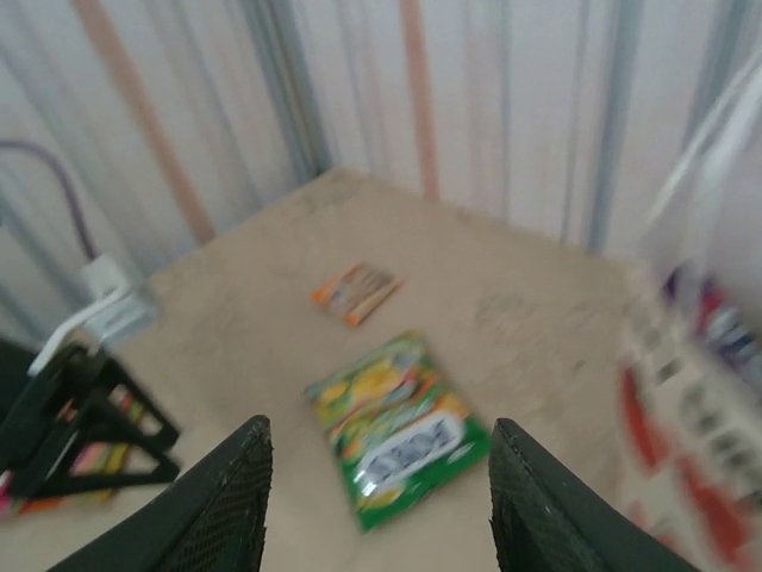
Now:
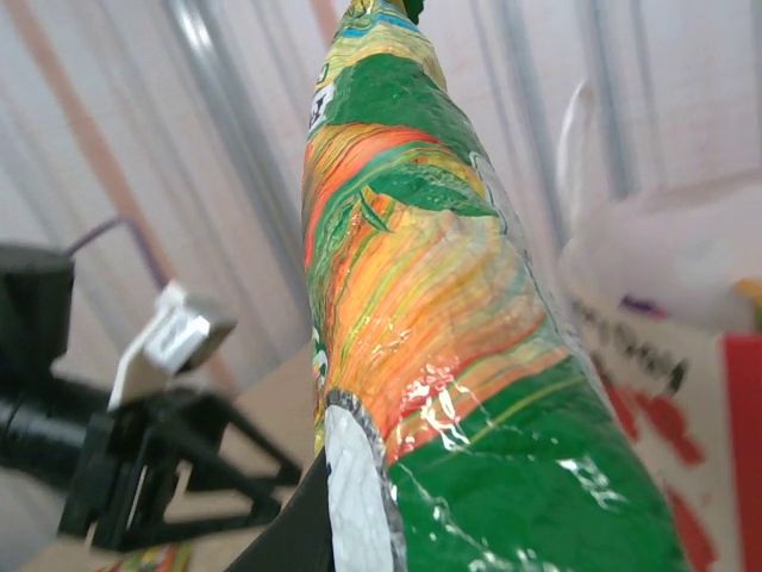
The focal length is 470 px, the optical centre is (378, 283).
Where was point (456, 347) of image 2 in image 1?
moved
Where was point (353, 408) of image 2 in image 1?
moved
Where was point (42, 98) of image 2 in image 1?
out of view
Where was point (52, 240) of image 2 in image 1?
out of view
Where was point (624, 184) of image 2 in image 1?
[717, 90]
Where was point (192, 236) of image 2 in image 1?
[165, 41]
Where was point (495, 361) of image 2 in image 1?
moved
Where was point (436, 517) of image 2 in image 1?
moved
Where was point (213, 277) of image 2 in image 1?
[190, 97]
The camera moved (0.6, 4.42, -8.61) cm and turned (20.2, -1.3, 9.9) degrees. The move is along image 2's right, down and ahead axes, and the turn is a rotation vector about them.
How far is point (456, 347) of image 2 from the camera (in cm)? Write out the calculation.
Match in image 1: it moved, so can't triangulate
Depth by eye ≈ 6.8 cm
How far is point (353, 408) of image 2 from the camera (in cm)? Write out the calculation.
Match in image 1: it moved, so can't triangulate
Depth by eye ≈ 7.3 cm
